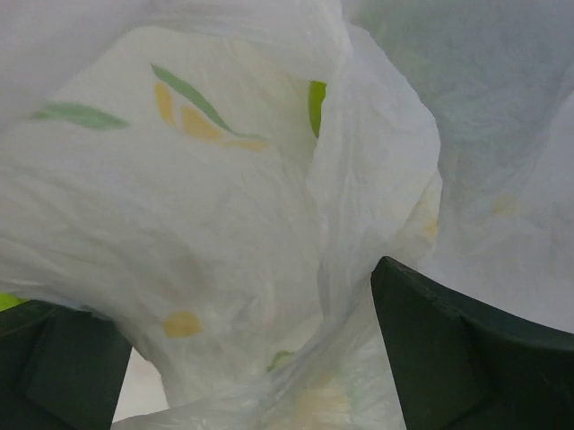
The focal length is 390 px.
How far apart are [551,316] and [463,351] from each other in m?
0.212

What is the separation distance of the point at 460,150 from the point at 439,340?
18.3 centimetres

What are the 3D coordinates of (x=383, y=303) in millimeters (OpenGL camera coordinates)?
(33, -31, -137)

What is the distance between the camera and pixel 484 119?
0.801 ft

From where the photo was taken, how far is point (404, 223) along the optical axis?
0.155 m

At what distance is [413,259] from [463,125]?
0.416ft

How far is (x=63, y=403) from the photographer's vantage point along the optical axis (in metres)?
0.084

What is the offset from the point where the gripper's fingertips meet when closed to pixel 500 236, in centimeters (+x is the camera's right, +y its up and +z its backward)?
(14.5, 0.4, -10.1)

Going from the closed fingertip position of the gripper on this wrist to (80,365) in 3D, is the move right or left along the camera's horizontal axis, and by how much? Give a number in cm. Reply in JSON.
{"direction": "left", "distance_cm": 3.9}

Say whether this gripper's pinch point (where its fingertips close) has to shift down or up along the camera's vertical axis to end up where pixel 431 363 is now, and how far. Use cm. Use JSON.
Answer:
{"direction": "down", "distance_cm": 1.9}

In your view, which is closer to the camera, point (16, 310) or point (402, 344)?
point (16, 310)

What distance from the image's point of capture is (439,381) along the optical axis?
3.72 inches

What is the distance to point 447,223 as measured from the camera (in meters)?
0.254

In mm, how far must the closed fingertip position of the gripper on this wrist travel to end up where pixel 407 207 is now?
62

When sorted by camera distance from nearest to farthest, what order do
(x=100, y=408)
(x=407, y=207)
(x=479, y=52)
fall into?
(x=100, y=408), (x=407, y=207), (x=479, y=52)

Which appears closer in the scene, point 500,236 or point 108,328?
point 108,328

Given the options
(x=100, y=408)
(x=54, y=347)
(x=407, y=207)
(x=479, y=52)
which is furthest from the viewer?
(x=479, y=52)

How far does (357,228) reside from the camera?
6.01 inches

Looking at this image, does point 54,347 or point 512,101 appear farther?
point 512,101

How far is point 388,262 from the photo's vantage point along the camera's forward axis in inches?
5.28

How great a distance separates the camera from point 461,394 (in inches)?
3.34

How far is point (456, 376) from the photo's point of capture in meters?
0.087

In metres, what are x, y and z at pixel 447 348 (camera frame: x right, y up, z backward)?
(0.037, -0.030, -0.090)

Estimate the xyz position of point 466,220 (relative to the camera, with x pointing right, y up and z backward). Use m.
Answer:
(0.114, -0.004, -0.253)

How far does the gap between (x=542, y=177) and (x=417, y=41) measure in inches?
4.46

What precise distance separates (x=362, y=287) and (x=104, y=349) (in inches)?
3.80

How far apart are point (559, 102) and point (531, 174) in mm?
44
